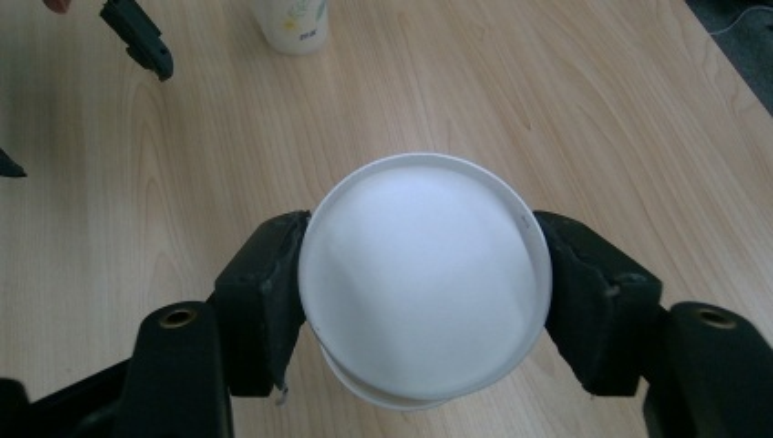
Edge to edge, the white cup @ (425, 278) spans 2.0 inches.
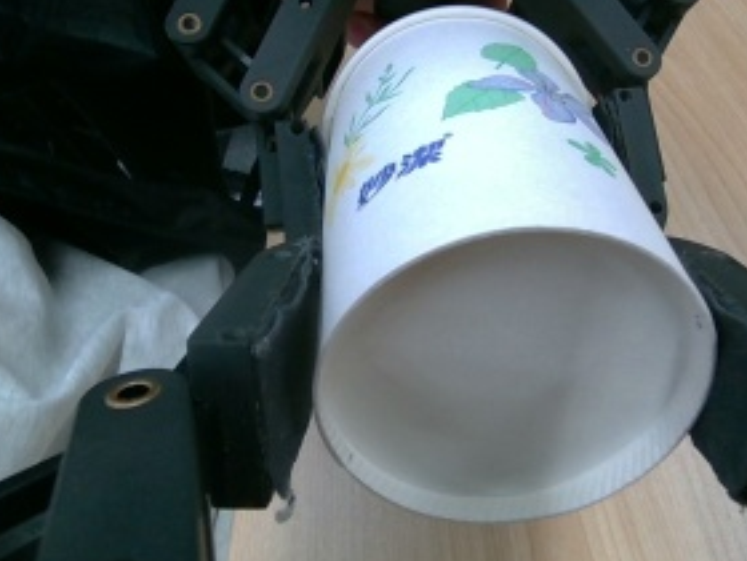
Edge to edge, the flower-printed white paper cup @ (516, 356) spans 1.8 inches.
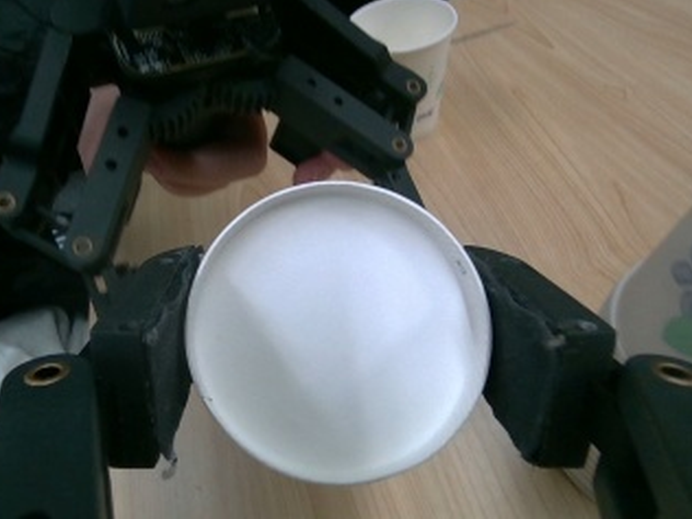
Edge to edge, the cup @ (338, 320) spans 2.0 inches.
